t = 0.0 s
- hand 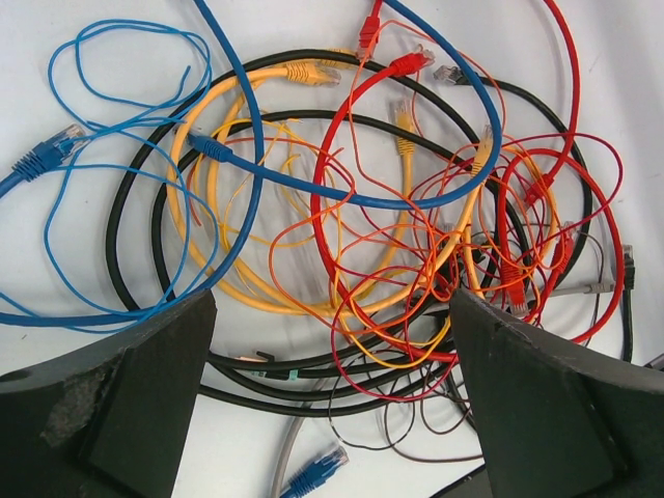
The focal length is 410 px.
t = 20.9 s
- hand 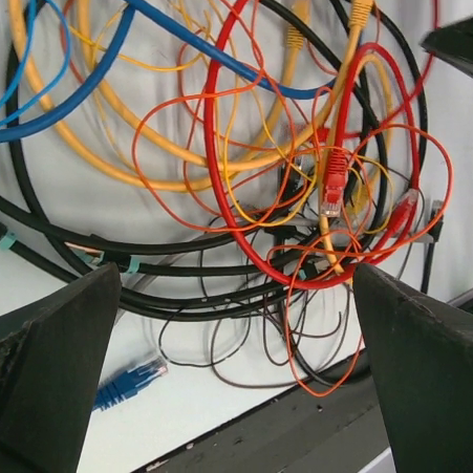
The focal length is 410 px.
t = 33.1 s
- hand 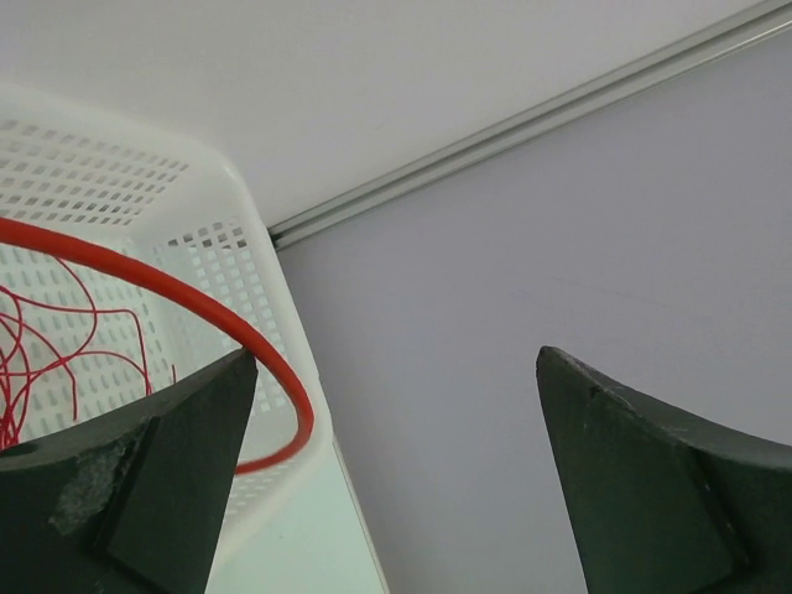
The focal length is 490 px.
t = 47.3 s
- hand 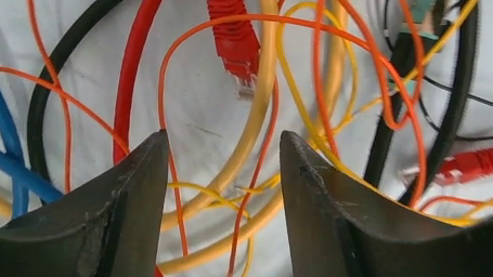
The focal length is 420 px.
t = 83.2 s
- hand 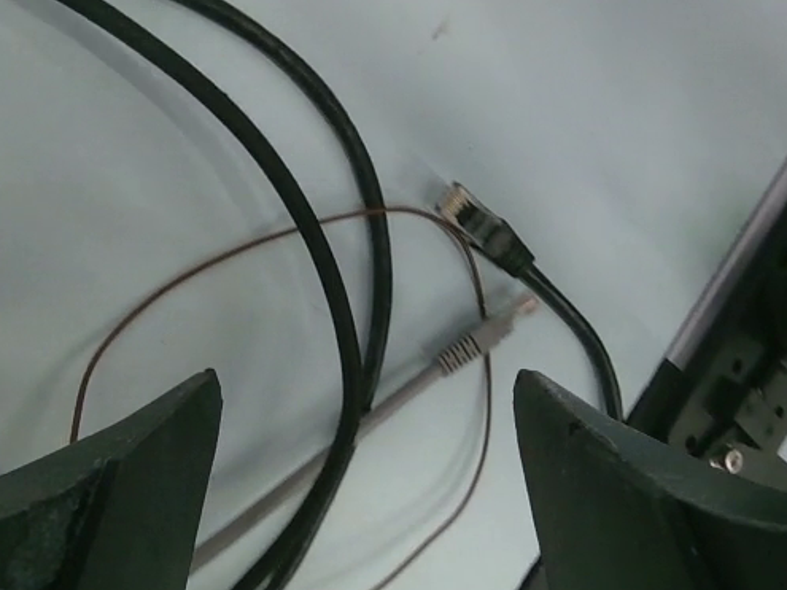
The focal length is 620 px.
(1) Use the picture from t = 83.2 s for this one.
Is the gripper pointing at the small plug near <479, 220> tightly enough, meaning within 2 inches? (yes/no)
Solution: yes
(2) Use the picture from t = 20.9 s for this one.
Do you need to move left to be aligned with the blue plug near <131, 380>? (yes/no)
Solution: yes
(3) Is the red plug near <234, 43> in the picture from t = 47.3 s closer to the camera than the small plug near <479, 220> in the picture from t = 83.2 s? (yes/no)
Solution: yes
